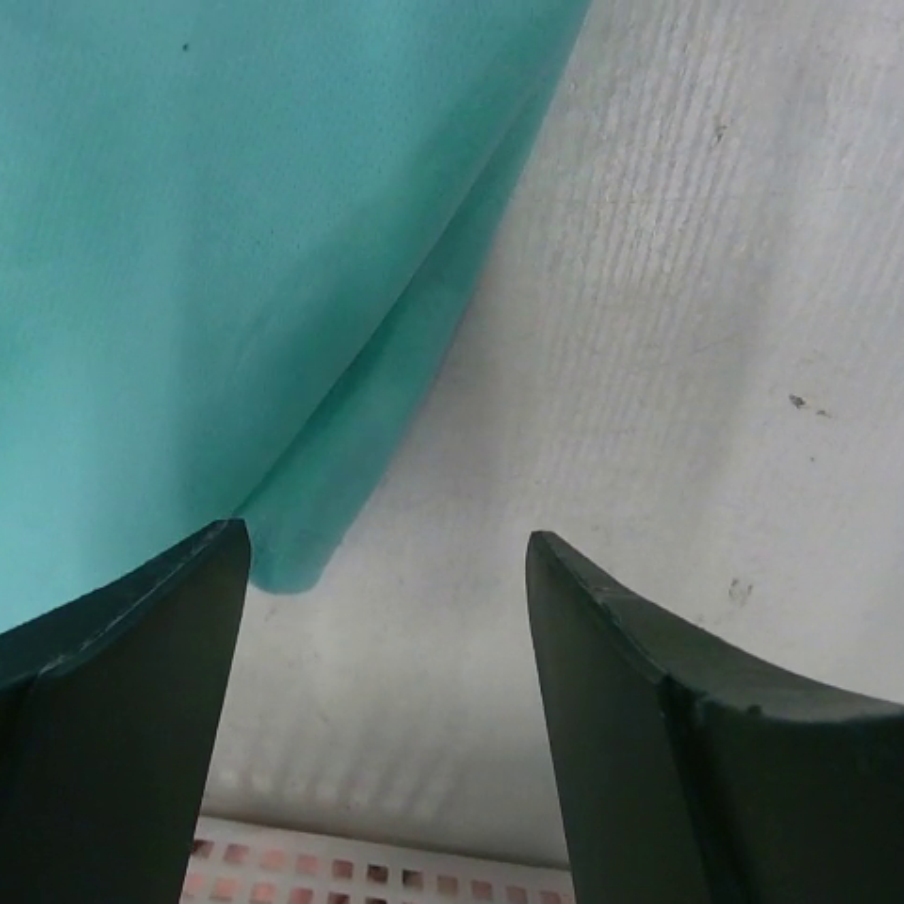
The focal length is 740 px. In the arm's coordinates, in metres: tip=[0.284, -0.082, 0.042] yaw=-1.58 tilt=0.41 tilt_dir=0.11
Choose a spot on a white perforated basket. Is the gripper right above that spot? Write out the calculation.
White perforated basket: pixel (243, 865)
Going straight down, the gripper lands at: (397, 469)
Error right in the image ≈ -0.043 m
Error up in the image ≈ -0.115 m
Image right, in the arm's axes = (cos(yaw), sin(yaw)) = (cos(-1.58), sin(-1.58)) = (-0.009, -1.000)
Image up, in the arm's axes = (-sin(yaw), cos(yaw)) = (1.000, -0.009)
Move = error right × image right + error up × image up = -0.043 × (-0.009, -1.000) + (-0.115) × (1.000, -0.009) = (-0.115, 0.044) m
Target = tip + move = (0.284, -0.082) + (-0.115, 0.044) = (0.169, -0.038) m
Length of the move = √((-0.115)² + 0.044²) = 0.123 m
Lined up (within 0.02 m)? 0.123 ≥ 0.02, so no
